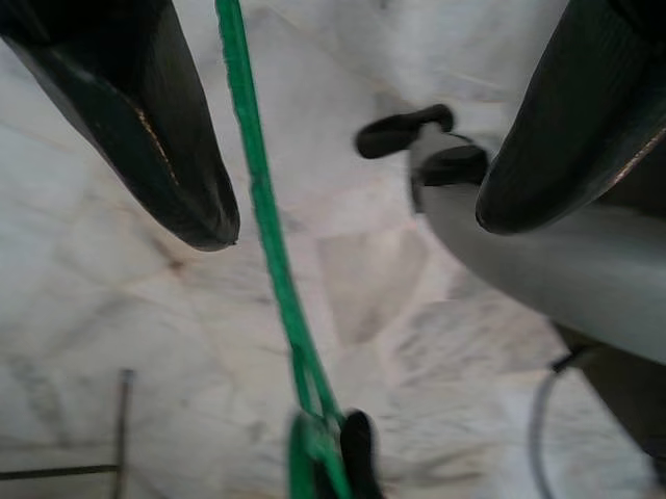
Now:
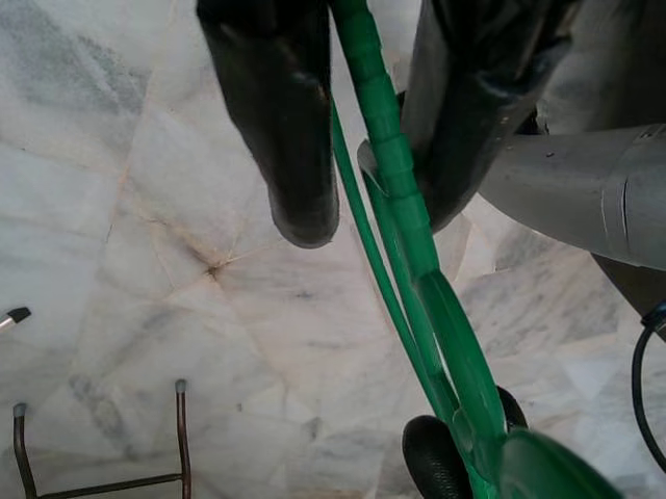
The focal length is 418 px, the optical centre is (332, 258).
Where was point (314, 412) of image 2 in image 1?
[259, 415]
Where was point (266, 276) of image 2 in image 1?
[229, 277]
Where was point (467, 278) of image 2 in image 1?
[421, 302]
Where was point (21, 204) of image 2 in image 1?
out of view
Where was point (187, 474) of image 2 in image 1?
[123, 467]
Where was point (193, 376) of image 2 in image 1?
[141, 368]
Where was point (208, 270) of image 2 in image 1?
[171, 265]
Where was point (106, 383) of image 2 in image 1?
[49, 365]
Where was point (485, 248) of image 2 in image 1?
[440, 277]
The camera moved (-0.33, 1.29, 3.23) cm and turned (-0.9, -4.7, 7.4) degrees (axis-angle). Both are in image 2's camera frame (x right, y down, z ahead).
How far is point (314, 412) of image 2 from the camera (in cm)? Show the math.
In image 1: (259, 415)
Lens distortion: small
With the camera's turn undone = (259, 415) rotated by (0.9, 4.7, -7.4) degrees = (314, 412)
Shift in x = 314 - 314 = 0 px, too small to triangulate
Depth: about 118.3 cm
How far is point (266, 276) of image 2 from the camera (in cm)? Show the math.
In image 1: (229, 277)
Lens distortion: small
With the camera's turn undone = (229, 277) rotated by (0.9, 4.7, -7.4) degrees = (268, 281)
Shift in y = 281 - 276 = 5 px, too small to triangulate
Depth: about 92.0 cm
